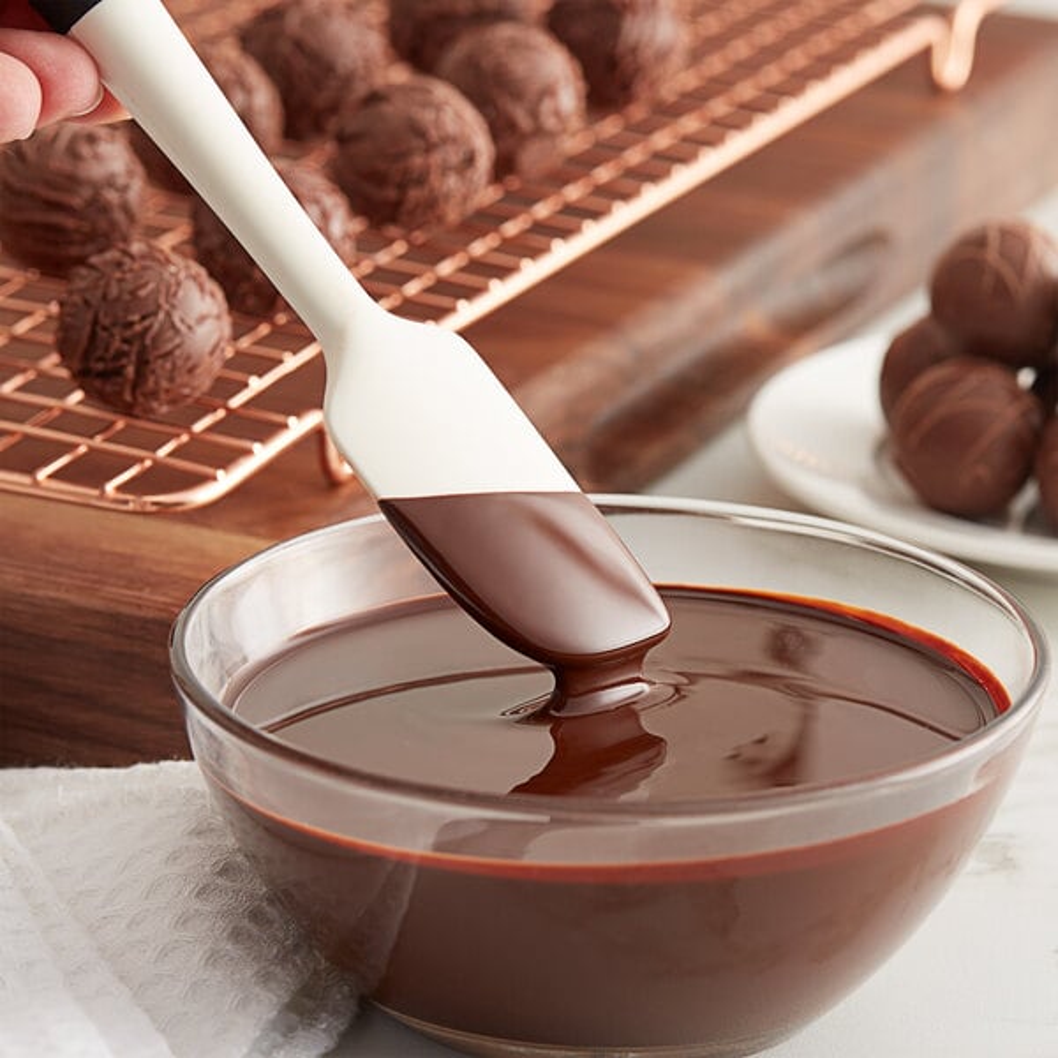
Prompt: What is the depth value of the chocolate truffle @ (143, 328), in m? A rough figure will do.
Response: around 0.73 metres

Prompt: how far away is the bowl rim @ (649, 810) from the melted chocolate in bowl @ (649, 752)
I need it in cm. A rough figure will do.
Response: around 5 centimetres

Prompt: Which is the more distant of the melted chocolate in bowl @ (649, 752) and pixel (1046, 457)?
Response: pixel (1046, 457)

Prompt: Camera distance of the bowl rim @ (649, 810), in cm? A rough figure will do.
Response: around 50 centimetres

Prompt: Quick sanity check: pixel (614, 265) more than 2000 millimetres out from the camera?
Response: nope

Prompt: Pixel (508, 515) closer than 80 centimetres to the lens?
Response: yep

